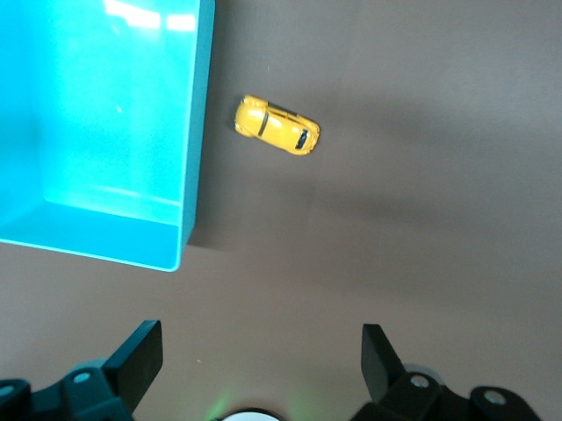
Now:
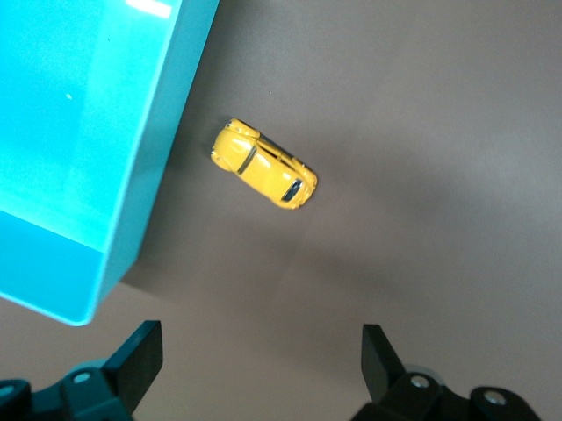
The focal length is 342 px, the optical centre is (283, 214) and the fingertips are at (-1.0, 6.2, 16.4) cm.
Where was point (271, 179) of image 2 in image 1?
[284, 134]
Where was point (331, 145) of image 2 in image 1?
[323, 97]
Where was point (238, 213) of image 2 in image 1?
[264, 168]
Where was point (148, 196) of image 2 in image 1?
[195, 172]
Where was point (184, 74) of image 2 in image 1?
[204, 70]
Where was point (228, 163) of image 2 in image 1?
[249, 130]
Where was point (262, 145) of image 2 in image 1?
[272, 109]
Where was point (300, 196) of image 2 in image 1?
[309, 143]
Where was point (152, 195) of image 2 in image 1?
[197, 170]
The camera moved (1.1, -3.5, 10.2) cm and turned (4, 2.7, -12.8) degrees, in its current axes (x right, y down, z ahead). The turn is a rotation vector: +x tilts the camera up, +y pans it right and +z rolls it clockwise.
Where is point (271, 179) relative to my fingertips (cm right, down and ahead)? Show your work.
Match in image 1: (284, 134)
Lens distortion: small
Without the rotation = (284, 134) rotated by (-4, -2.7, 12.8) degrees = (283, 159)
Shift in y = 159 - 179 = -20 px
Pixels from centre = 159 - 214 = -55 px
Depth = (focal length × move down - pixels from centre × move ahead) / shift = (342 × (-3.5) - (-55) × 10.2) / (-20) = (-1197 - (-561)) / (-20) = -636 / (-20) = 31.8 cm
Right of the camera = (x - centre x) × depth / focal length = (271 - 283) × 31.8 / 342 = -1.1 cm
Down from the camera = (y - centre y) × depth / focal length = (179 - 214) × 31.8 / 342 = -3.3 cm
Offset = (right, down, depth) - fingertips = (-1.1, -3.3, 31.8) - (-1.0, 6.2, 16.4) = (-0.1, -9.5, 15.4) cm
Is that point where the fingertips would close? no
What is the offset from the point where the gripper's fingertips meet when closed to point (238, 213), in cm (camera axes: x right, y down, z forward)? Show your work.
Match in image 1: (264, 168)
Lens distortion: small
Without the rotation = (264, 168) rotated by (-4, -2.7, 12.8) degrees = (256, 187)
Shift in y = 187 - 213 = -26 px
Pixels from centre = 187 - 214 = -27 px
Depth = (focal length × move down - pixels from centre × move ahead) / shift = (342 × (-3.5) - (-27) × 10.2) / (-26) = (-1197 - (-275.4)) / (-26) = -921.6 / (-26) = 35.4 cm
Right of the camera = (x - centre x) × depth / focal length = (238 - 283) × 35.4 / 342 = -4.7 cm
Down from the camera = (y - centre y) × depth / focal length = (213 - 214) × 35.4 / 342 = -0.1 cm
Offset = (right, down, depth) - fingertips = (-4.7, -0.1, 35.4) - (-1.0, 6.2, 16.4) = (-3.7, -6.3, 19.0) cm
Is that point where the fingertips would close? no
